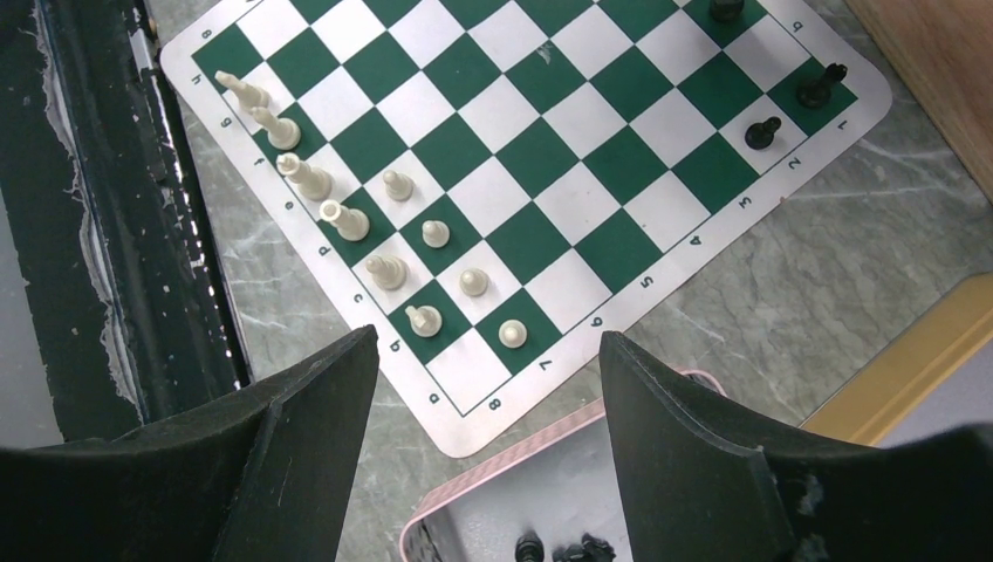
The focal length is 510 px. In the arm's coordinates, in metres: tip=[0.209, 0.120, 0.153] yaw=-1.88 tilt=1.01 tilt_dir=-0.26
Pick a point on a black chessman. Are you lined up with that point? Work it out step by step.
Black chessman: at (815, 88)
Going straight down, the gripper lands at: (516, 346)
Error right in the image ≈ 0.172 m
Error up in the image ≈ 0.144 m
Image right, in the arm's axes = (cos(yaw), sin(yaw)) = (cos(-1.88), sin(-1.88)) = (-0.304, -0.953)
Image up, in the arm's axes = (-sin(yaw), cos(yaw)) = (0.953, -0.304)
Move = error right × image right + error up × image up = 0.172 × (-0.304, -0.953) + 0.144 × (0.953, -0.304) = (0.085, -0.208) m
Target = tip + move = (0.209, 0.120) + (0.085, -0.208) = (0.294, -0.088) m
Distance to move = √(0.085² + (-0.208)²) = 0.225 m
Lined up (within 0.02 m)? 0.225 ≥ 0.02, so no
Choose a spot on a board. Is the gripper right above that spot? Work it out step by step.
Board: at (560, 111)
Going straight down, the gripper lands at: (516, 346)
Error right in the image ≈ 0.028 m
Error up in the image ≈ 0.140 m
Image right, in the arm's axes = (cos(yaw), sin(yaw)) = (cos(-1.88), sin(-1.88)) = (-0.304, -0.953)
Image up, in the arm's axes = (-sin(yaw), cos(yaw)) = (0.953, -0.304)
Move = error right × image right + error up × image up = 0.028 × (-0.304, -0.953) + 0.140 × (0.953, -0.304) = (0.125, -0.069) m
Target = tip + move = (0.209, 0.120) + (0.125, -0.069) = (0.334, 0.051) m
Distance to move = √(0.125² + (-0.069)²) = 0.143 m
Lined up (within 0.02 m)? 0.143 ≥ 0.02, so no
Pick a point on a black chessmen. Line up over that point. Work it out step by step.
Black chessmen: at (760, 135)
Going straight down, the gripper lands at: (516, 346)
Error right in the image ≈ 0.141 m
Error up in the image ≈ 0.118 m
Image right, in the arm's axes = (cos(yaw), sin(yaw)) = (cos(-1.88), sin(-1.88)) = (-0.304, -0.953)
Image up, in the arm's axes = (-sin(yaw), cos(yaw)) = (0.953, -0.304)
Move = error right × image right + error up × image up = 0.141 × (-0.304, -0.953) + 0.118 × (0.953, -0.304) = (0.070, -0.170) m
Target = tip + move = (0.209, 0.120) + (0.070, -0.170) = (0.279, -0.050) m
Distance to move = √(0.070² + (-0.170)²) = 0.184 m
Already lined up (within 0.02 m)? 0.184 ≥ 0.02, so no
